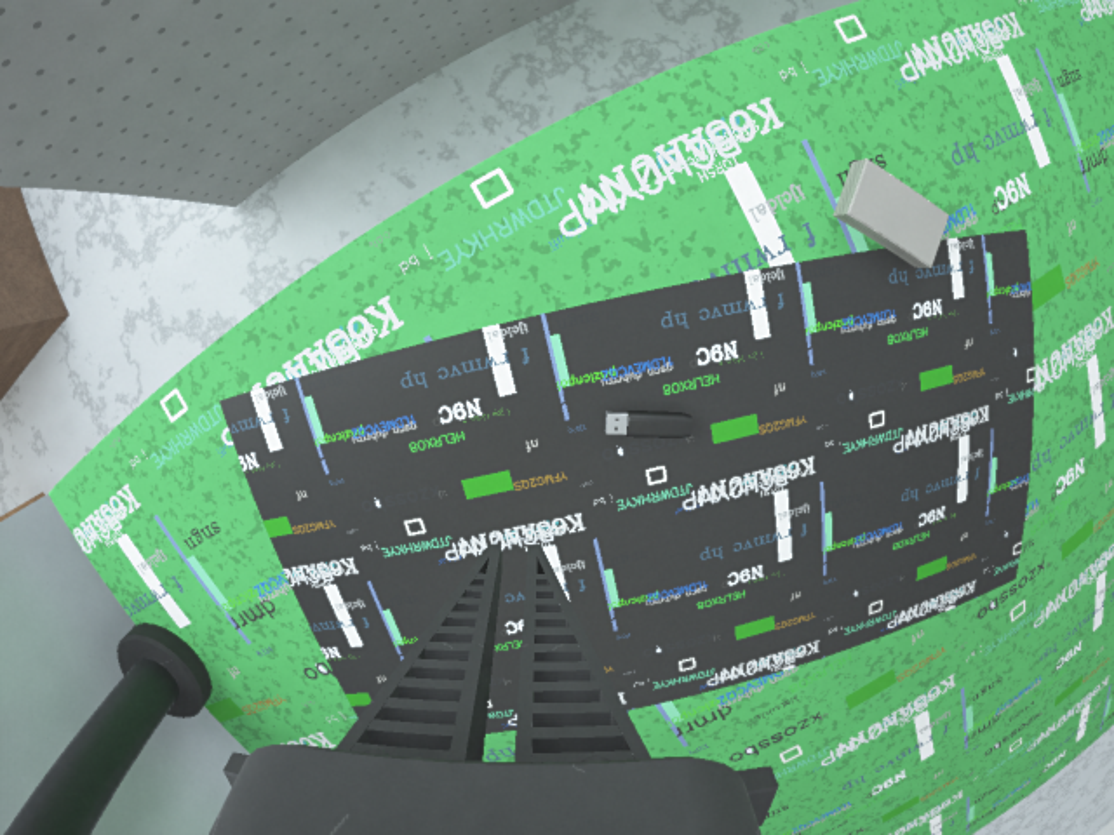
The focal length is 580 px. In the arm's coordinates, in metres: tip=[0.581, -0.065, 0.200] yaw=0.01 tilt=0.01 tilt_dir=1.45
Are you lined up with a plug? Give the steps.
Plug: at (650, 423)
Going straight down, the gripper lands at: (528, 419)
Error right in the picture ≈ 0.069 m
Error up in the picture ≈ -0.001 m
Picture right, in the arm's axes = (cos(yaw), sin(yaw)) = (cos(0.01), sin(0.01)) = (1.000, 0.010)
Picture up, in the arm's axes = (-sin(yaw), cos(yaw)) = (-0.010, 1.000)
Move = error right * picture right + error up * picture up = 0.069 * (1.000, 0.010) + (-0.001) * (-0.010, 1.000) = (0.069, 0.000) m
New position = tip + move = (0.581, -0.065) + (0.069, 0.000) = (0.650, -0.065) m
Distance to move = sqrt(0.069^2 + 0.000^2) = 0.069 m
Lined up (within 0.02 m)? 0.069 >= 0.02, so no
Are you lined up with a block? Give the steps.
Block: at (892, 213)
Going straight down, the gripper lands at: (528, 419)
Error right in the picture ≈ 0.210 m
Error up in the picture ≈ 0.129 m
Picture right, in the arm's axes = (cos(yaw), sin(yaw)) = (cos(0.01), sin(0.01)) = (1.000, 0.010)
Picture up, in the arm's axes = (-sin(yaw), cos(yaw)) = (-0.010, 1.000)
Move = error right * picture right + error up * picture up = 0.210 * (1.000, 0.010) + 0.129 * (-0.010, 1.000) = (0.209, 0.131) m
New position = tip + move = (0.581, -0.065) + (0.209, 0.131) = (0.790, 0.066) m
Distance to move = sqrt(0.209^2 + 0.131^2) = 0.247 m
Lined up (within 0.02 m)? 0.247 >= 0.02, so no
